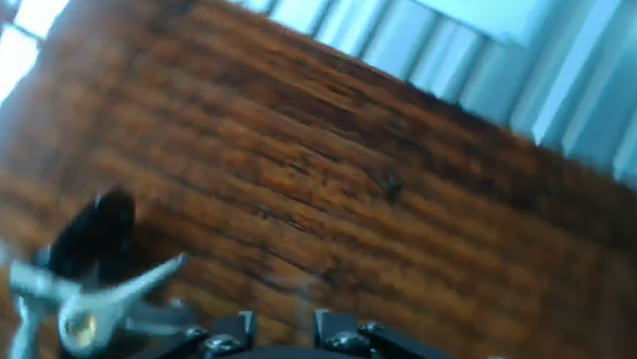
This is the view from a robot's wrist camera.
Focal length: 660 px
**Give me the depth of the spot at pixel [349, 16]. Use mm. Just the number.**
493

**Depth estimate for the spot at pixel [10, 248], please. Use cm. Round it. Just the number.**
50

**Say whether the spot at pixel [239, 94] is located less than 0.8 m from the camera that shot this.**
Yes

